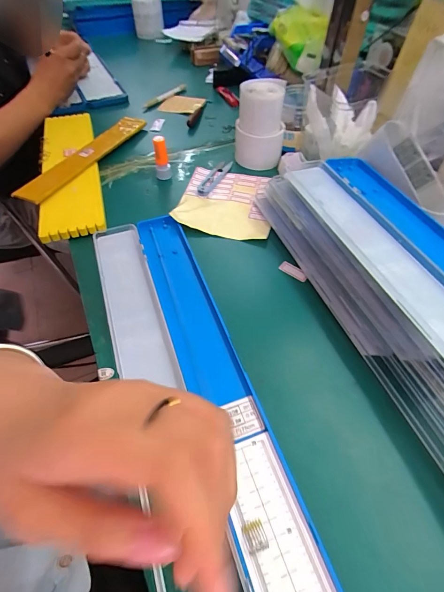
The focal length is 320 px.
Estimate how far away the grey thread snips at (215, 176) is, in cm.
55.1
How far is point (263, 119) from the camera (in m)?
0.52
